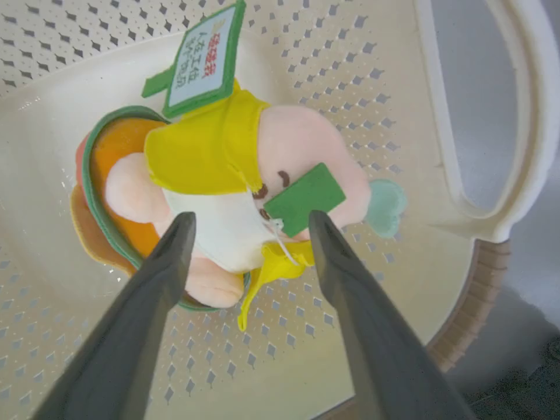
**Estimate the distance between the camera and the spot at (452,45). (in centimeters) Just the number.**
27.0

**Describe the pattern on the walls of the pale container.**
small diamond-shaped holes

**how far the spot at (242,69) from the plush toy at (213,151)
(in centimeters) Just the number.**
13.8

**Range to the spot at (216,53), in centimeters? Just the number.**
12.3

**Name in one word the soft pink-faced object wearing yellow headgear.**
plush

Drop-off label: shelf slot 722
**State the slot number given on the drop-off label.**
slot 722

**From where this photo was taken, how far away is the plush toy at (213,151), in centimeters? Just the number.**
11.6

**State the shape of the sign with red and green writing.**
rectangular

